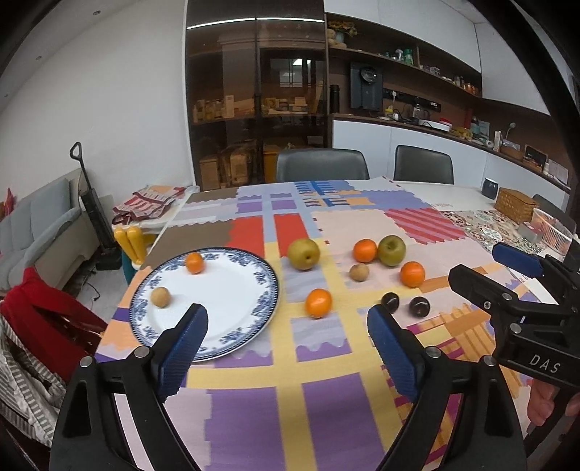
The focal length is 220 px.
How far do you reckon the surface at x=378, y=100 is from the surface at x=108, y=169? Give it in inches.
88.2 inches
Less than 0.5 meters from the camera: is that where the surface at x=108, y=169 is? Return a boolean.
false
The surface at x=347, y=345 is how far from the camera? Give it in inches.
9.0 inches
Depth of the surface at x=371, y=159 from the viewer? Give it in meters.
1.247 meters
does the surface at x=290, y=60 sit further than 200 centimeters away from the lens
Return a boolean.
false
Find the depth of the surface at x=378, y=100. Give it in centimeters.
133.3 centimeters
